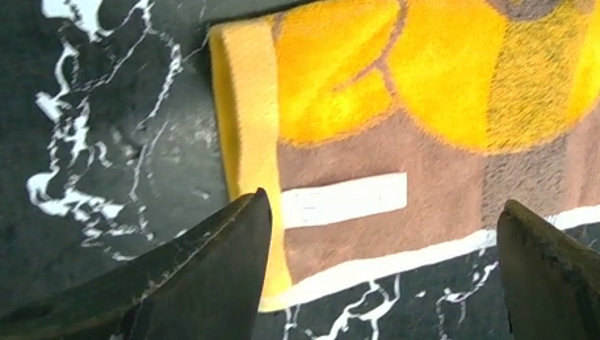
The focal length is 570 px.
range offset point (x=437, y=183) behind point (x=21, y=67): 5.5 centimeters
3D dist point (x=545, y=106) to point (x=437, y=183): 6.3 centimeters
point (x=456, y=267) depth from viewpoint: 28.2 centimeters
